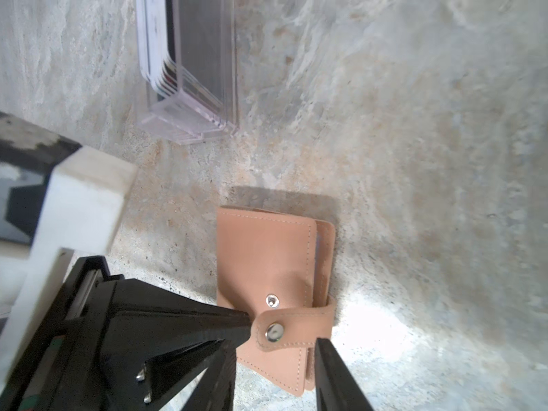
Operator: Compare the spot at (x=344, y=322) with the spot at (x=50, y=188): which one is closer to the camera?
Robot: spot at (x=50, y=188)
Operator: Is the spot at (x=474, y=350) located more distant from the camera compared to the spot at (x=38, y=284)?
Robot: Yes.
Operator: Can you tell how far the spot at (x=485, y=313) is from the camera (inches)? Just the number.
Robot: 4.0
